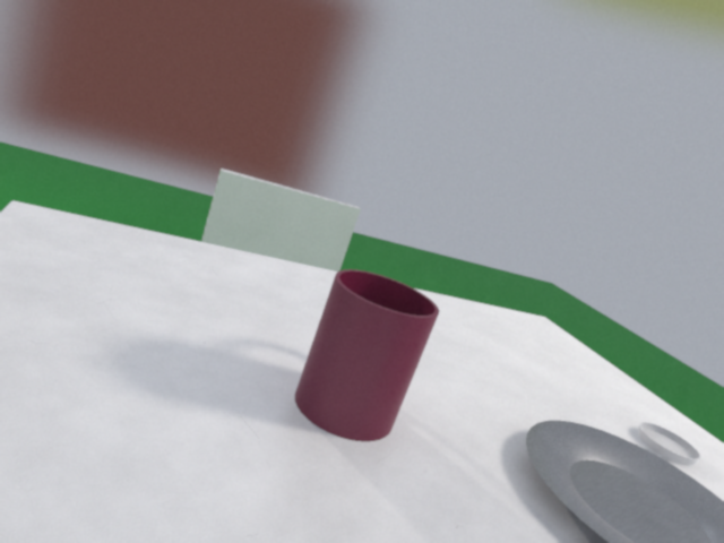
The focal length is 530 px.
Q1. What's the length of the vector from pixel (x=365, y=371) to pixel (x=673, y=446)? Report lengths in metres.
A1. 0.386 m

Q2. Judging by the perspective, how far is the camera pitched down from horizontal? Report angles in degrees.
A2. 15 deg

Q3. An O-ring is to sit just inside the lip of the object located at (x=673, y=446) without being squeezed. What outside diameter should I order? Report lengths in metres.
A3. 0.056 m

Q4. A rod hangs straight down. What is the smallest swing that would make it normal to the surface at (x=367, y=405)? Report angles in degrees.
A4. 90 deg

